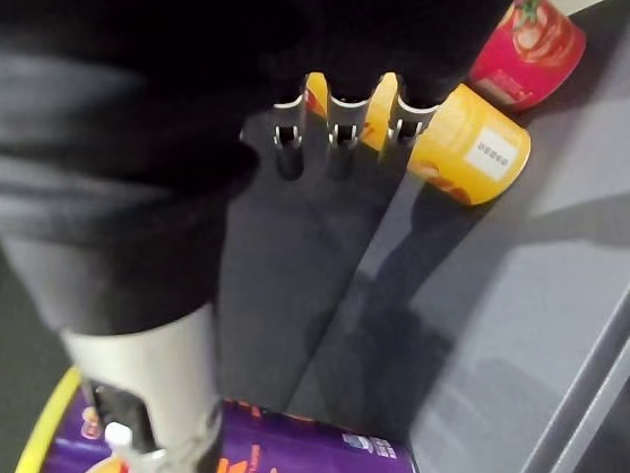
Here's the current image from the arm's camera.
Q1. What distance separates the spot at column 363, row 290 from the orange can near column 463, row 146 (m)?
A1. 0.190 meters

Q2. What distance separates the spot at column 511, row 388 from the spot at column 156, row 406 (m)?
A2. 0.171 meters

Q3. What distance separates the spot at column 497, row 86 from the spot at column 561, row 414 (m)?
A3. 0.195 meters

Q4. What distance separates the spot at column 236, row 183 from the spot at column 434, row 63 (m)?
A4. 0.052 meters

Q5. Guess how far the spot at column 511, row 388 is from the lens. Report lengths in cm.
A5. 17.4 centimeters

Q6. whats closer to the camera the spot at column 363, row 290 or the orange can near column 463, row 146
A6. the orange can near column 463, row 146

